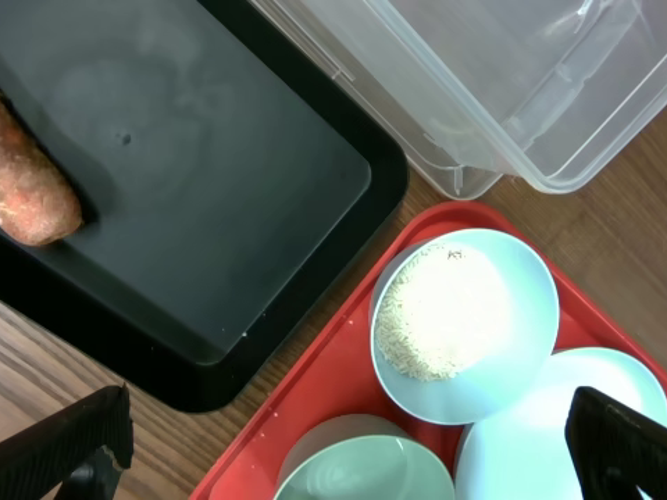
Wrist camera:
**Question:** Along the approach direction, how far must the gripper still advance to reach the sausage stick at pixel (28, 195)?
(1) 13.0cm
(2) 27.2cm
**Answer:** (1)

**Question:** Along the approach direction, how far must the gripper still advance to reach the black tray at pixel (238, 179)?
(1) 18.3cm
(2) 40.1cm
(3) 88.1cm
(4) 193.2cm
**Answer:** (1)

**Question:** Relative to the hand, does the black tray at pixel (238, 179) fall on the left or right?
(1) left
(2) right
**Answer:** (1)

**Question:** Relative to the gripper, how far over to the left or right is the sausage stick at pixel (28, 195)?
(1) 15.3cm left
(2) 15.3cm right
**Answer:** (1)

